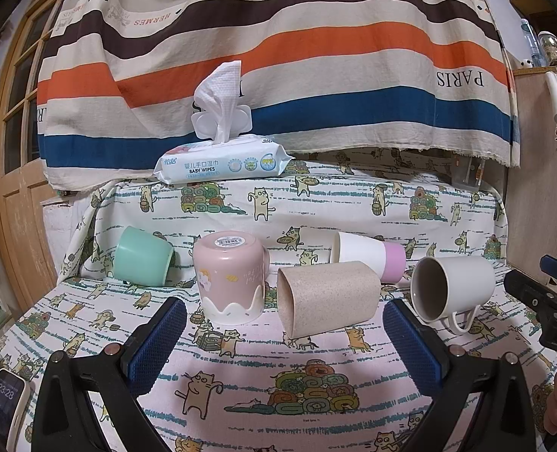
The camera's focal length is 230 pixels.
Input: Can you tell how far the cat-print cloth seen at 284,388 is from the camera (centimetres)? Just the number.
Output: 16.7
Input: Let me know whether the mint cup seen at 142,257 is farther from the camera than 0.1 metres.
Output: Yes
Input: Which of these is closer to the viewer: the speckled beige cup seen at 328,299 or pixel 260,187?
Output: speckled beige cup seen at 328,299
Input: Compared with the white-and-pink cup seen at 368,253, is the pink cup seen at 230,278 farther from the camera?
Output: No
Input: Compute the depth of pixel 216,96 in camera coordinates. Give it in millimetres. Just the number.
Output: 309
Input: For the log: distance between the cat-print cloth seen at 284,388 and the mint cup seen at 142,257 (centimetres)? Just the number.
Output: 27.1
